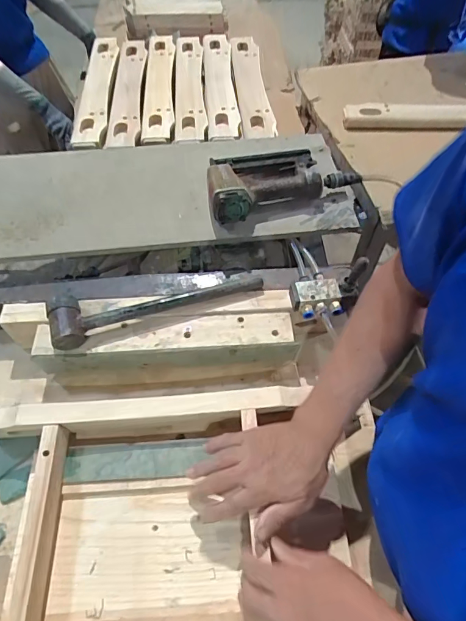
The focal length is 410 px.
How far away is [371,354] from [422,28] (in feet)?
4.420

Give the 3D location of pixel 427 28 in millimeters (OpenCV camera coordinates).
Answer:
(616, -893, 1312)

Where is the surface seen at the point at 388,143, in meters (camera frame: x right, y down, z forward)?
(0.397, -0.428, 1.050)

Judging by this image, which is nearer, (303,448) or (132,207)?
(303,448)

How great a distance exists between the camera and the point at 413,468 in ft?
1.206

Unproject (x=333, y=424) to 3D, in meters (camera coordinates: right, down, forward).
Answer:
(0.118, 0.135, 0.472)

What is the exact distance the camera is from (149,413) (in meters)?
0.562

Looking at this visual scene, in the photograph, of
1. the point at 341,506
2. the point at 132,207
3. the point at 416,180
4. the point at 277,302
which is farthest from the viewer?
the point at 132,207

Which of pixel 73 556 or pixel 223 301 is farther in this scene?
pixel 223 301

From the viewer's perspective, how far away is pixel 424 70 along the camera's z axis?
4.020ft

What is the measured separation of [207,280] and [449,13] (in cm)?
126.1

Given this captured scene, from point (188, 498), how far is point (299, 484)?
0.164 metres

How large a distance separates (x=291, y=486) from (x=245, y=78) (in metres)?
0.970

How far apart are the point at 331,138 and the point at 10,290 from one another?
851 millimetres

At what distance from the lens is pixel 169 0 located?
1280 mm

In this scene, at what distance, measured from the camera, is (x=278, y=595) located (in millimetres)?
391

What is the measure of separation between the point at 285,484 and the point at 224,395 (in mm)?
153

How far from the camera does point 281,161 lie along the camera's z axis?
2.497 ft

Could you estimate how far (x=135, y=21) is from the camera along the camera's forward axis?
117.9 cm

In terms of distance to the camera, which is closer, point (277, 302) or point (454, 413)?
point (454, 413)

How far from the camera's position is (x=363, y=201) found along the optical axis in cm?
100.8

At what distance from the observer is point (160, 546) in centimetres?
51.6

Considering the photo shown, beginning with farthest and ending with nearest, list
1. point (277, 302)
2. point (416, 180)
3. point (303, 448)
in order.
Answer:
point (277, 302)
point (303, 448)
point (416, 180)
